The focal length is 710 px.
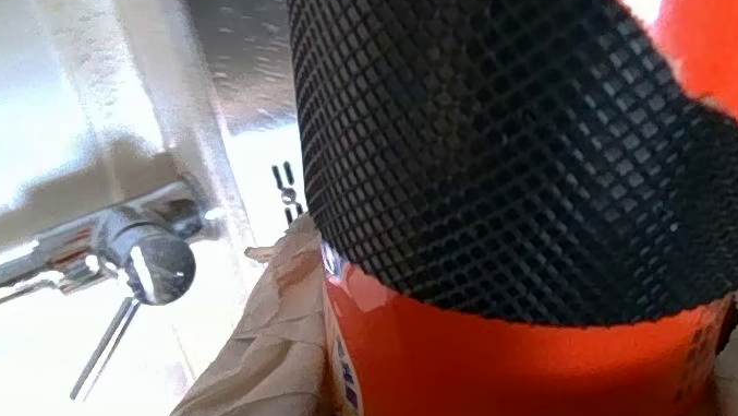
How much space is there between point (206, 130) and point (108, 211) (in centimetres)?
8.4

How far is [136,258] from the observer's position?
1.406 feet

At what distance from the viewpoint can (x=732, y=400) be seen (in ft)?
0.29

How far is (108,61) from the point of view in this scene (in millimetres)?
486

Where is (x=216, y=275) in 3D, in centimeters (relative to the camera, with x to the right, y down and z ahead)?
(-10.7, 4.9, 50.7)

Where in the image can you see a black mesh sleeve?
(513,111)

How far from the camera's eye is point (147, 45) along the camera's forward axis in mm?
459

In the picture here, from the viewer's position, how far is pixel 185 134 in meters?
0.47

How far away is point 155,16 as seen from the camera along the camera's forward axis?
0.43m

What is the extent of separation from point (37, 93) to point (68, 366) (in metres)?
0.18

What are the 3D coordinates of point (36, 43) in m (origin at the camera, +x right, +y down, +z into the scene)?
(-0.206, -0.101, 0.467)

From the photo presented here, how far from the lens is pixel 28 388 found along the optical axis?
482 millimetres

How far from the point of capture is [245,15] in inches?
17.31
